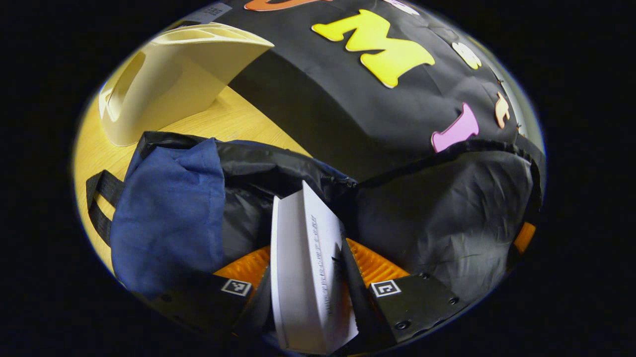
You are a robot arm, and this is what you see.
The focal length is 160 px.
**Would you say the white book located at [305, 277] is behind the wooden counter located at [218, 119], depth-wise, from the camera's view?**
no

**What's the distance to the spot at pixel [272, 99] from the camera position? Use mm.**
The camera is 358mm from the spot at pixel [272, 99].

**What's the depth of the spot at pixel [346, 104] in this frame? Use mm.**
The camera is 357mm from the spot at pixel [346, 104].

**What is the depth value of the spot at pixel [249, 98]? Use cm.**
About 35.2cm.

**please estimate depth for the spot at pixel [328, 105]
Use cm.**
Its depth is about 36.3cm.

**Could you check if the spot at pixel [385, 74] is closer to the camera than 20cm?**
no

